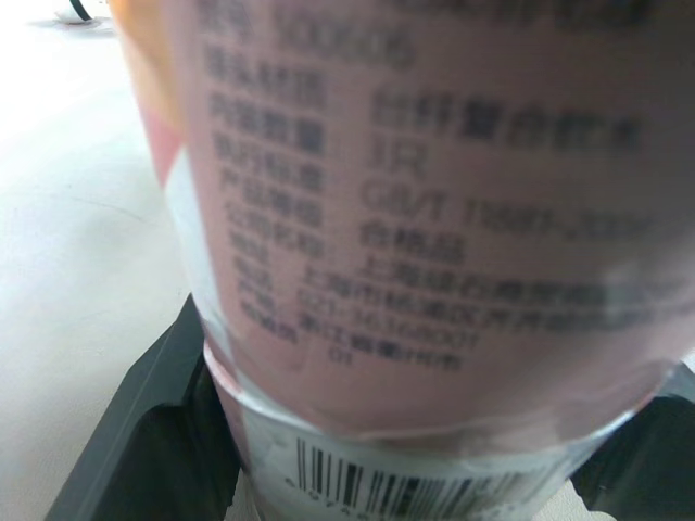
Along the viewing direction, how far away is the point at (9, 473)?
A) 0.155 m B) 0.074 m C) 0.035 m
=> B
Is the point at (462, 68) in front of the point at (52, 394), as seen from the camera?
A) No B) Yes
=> B
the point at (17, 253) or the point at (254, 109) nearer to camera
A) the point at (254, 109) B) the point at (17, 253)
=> A
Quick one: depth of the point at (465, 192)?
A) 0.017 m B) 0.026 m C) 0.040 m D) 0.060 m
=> C
